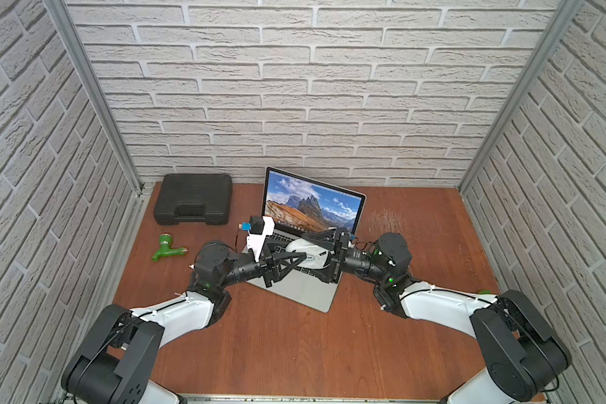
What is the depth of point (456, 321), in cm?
55.2
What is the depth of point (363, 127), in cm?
108.6
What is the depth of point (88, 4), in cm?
81.3
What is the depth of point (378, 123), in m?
1.074
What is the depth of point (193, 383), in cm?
82.1
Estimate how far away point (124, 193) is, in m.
1.200
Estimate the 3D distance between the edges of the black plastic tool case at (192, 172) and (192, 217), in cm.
17.5
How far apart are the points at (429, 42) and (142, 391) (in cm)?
99.0
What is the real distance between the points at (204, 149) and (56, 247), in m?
0.526
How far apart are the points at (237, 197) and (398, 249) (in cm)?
68.8
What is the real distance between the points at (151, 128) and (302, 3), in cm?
58.4
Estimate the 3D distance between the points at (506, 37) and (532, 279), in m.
0.640
